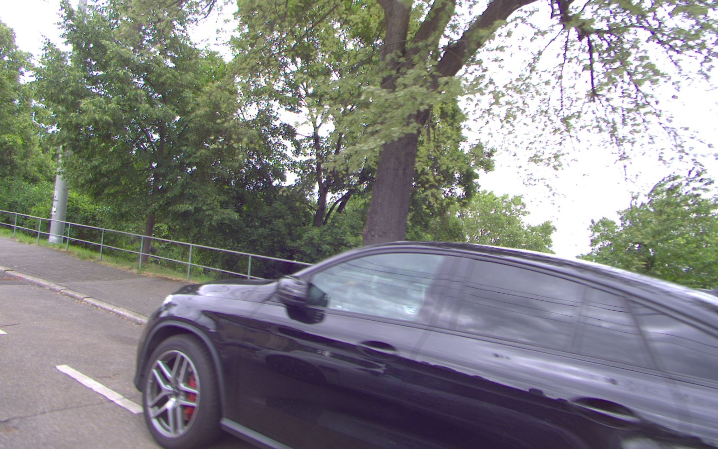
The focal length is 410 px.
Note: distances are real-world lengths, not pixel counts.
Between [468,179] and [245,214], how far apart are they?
924 centimetres

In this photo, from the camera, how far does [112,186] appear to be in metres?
11.7

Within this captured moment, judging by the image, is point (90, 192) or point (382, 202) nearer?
point (382, 202)

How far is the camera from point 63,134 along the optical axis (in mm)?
9880

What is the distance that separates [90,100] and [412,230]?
42.9 ft

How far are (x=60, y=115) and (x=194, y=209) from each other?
3619 mm

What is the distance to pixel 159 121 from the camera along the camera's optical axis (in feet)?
35.7

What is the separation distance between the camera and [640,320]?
1.71 meters

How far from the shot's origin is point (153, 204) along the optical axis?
11.3 meters

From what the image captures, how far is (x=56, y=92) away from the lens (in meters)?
9.68

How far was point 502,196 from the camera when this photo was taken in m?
48.3

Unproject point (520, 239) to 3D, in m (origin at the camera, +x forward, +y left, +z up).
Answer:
(42.78, -16.99, -1.59)

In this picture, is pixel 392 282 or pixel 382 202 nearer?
pixel 392 282

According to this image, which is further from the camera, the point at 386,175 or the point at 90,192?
the point at 90,192

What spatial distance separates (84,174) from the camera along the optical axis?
10415 mm

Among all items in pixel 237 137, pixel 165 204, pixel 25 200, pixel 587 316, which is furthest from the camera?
pixel 25 200

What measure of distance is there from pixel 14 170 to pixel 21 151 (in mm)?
914

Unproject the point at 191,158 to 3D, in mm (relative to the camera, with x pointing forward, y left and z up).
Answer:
(10691, 4390, 1653)

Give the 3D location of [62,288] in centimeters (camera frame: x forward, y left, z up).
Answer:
(780, 580, -120)

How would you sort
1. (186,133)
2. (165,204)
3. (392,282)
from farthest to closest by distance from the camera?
(186,133), (165,204), (392,282)

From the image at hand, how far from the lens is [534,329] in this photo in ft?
10.6

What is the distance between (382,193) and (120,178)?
27.5 ft

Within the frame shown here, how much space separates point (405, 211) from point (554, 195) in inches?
223
